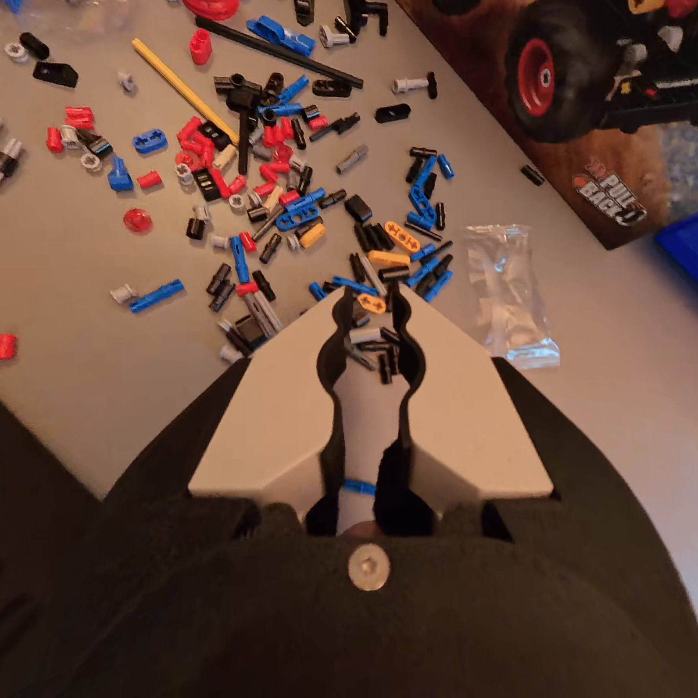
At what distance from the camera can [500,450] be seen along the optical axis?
0.070m

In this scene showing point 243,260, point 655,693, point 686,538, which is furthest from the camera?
point 686,538

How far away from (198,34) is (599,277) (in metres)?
0.277

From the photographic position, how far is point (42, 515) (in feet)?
0.469

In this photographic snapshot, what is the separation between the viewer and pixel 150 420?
6.52 inches

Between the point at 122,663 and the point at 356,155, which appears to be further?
the point at 356,155

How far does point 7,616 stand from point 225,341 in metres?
0.116

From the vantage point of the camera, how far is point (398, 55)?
8.30 inches

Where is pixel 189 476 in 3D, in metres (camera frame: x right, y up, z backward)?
(-0.029, -0.023, -0.069)

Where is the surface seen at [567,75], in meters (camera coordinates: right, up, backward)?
(0.117, 0.148, -0.171)

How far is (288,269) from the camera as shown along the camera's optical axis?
0.184 meters

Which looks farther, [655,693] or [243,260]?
[243,260]

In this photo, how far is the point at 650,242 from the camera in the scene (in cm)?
23.2

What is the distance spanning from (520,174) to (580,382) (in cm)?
13.9

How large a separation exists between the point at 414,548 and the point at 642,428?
238mm

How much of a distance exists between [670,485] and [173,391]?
0.288 metres

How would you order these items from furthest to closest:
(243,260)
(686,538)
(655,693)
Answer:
1. (686,538)
2. (243,260)
3. (655,693)

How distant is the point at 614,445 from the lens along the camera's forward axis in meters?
0.208

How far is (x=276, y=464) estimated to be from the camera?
70 mm

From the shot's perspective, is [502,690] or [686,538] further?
[686,538]

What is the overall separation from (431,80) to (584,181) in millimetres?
116

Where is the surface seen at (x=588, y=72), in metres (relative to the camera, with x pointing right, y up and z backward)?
(0.124, 0.143, -0.163)

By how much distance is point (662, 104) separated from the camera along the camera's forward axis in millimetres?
151
